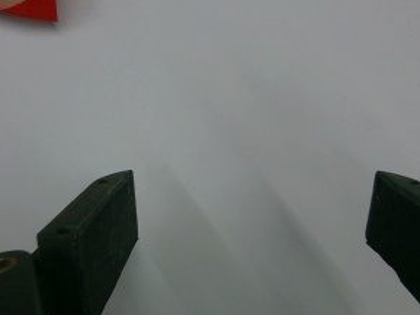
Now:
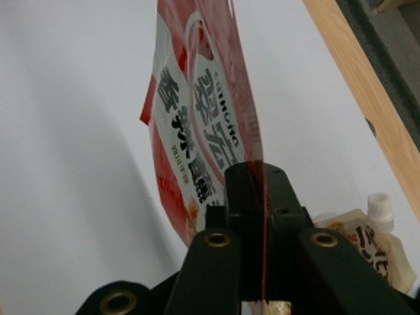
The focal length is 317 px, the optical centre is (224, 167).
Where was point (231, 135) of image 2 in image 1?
moved
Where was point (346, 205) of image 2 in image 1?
out of view
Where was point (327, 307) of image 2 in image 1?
on the gripper
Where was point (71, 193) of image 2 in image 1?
out of view
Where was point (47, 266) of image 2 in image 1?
out of view
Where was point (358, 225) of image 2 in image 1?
out of view
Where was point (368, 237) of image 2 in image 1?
out of view
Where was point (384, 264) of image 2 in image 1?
out of view
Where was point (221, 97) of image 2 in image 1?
out of view
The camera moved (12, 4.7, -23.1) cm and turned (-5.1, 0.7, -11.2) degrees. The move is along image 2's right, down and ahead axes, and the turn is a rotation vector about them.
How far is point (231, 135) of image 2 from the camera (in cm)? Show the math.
In image 1: it moved, so can't triangulate
Depth by eye ≈ 11.5 cm
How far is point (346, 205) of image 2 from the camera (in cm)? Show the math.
In image 1: out of view, so can't triangulate
Depth by eye ≈ 42.1 cm
